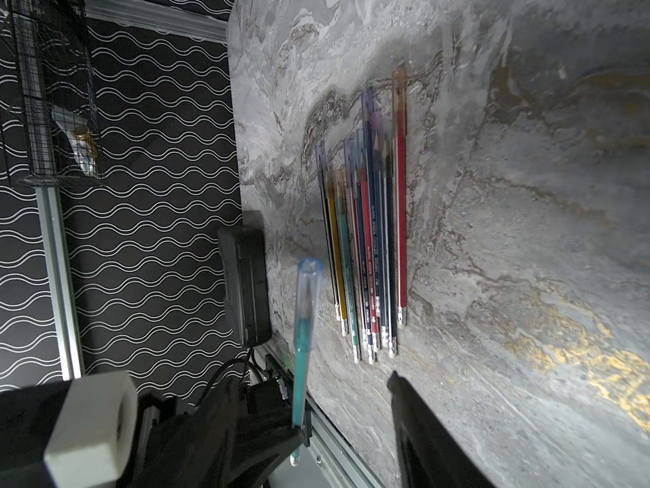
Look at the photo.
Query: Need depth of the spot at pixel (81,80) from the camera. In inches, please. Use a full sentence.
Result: The spot at pixel (81,80) is at a depth of 22 inches.
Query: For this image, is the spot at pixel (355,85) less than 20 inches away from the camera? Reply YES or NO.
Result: YES
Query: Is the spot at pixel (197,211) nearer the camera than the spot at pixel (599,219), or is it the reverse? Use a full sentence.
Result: Of the two, the spot at pixel (197,211) and the spot at pixel (599,219), the one nearest the camera is the spot at pixel (599,219).
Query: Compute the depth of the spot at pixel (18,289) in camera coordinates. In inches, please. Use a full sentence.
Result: From the look of it, the spot at pixel (18,289) is 21 inches from the camera.
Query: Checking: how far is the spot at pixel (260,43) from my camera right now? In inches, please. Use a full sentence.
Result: The depth of the spot at pixel (260,43) is 18 inches.
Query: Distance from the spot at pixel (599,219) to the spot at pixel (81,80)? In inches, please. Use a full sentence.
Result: The segment joining the spot at pixel (81,80) and the spot at pixel (599,219) has a length of 34 inches.
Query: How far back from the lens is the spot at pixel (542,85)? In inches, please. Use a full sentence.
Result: Relative to the camera, the spot at pixel (542,85) sits at a depth of 6 inches.
